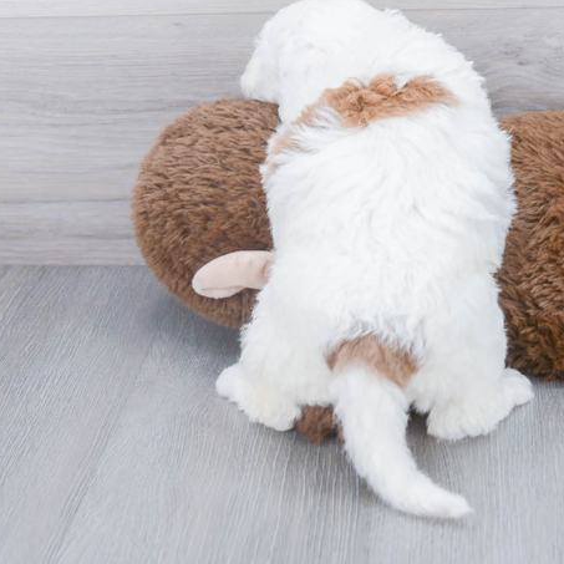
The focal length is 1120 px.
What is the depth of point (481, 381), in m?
0.658
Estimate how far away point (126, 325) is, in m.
0.809
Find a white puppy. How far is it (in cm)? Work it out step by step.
Position in the image: (379, 240)
Edges: (360, 1), (401, 509)
Size in the image = √((401 - 360)² + (509 - 1)²) = 510 px
Real size ≈ 29.0 cm
Distance from the camera = focal length · real size / size in the image = 1120 · 29.0 / 510 = 63.7 cm
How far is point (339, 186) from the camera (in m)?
0.627
